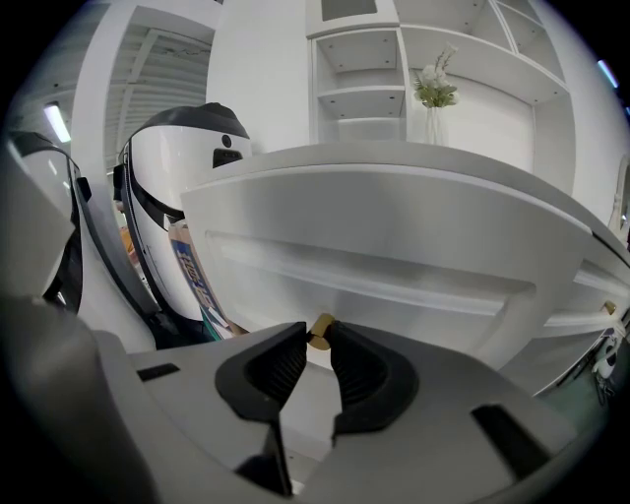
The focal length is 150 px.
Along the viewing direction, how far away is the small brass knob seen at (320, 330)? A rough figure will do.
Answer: 4 inches
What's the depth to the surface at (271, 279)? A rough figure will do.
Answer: 5 inches
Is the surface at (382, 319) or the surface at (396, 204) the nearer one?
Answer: the surface at (396, 204)
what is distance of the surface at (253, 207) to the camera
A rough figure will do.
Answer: 4 inches
